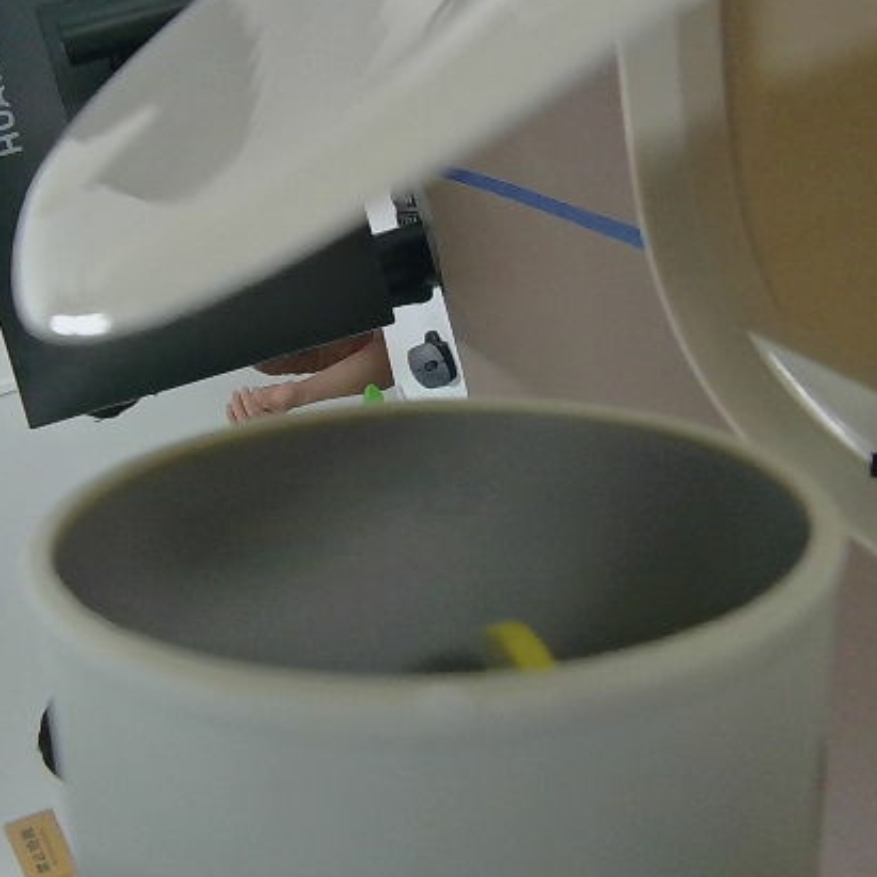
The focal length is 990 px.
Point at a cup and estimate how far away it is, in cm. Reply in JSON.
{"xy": [272, 598], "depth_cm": 13.8}
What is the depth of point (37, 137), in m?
0.800
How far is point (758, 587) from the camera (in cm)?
11.9
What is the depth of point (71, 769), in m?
0.092
